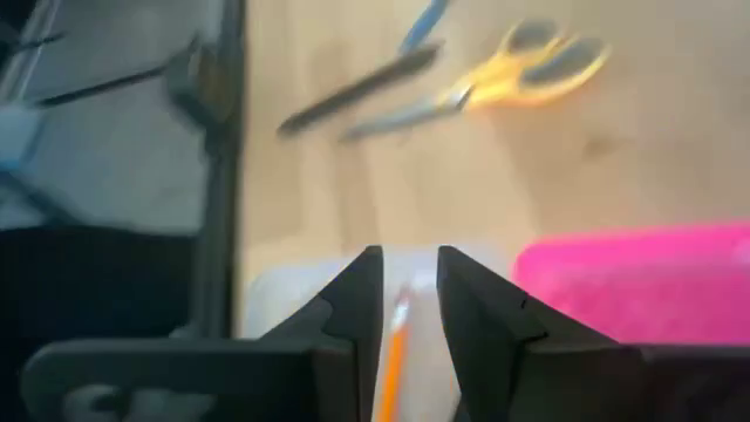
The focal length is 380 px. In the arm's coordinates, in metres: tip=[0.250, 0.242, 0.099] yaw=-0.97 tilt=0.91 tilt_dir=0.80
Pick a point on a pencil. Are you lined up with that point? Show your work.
Pencil: at (393, 351)
Spot straight below the gripper: (442, 347)
Offset right in the image ≈ -0.026 m
Offset up in the image ≈ -0.001 m
Image right, in the arm's axes = (cos(yaw), sin(yaw)) = (cos(-0.97), sin(-0.97)) = (0.565, -0.825)
Image up, in the arm's axes = (-sin(yaw), cos(yaw)) = (0.825, 0.565)
Move = offset right * image right + offset up * image up = -0.026 * (0.565, -0.825) + (-0.001) * (0.825, 0.565) = (-0.016, 0.021) m
New position = tip + move = (0.250, 0.242) + (-0.016, 0.021) = (0.234, 0.263) m
Distance to move = sqrt((-0.016)^2 + 0.021^2) = 0.026 m
Lined up (within 0.02 m)? 0.026 >= 0.02, so no
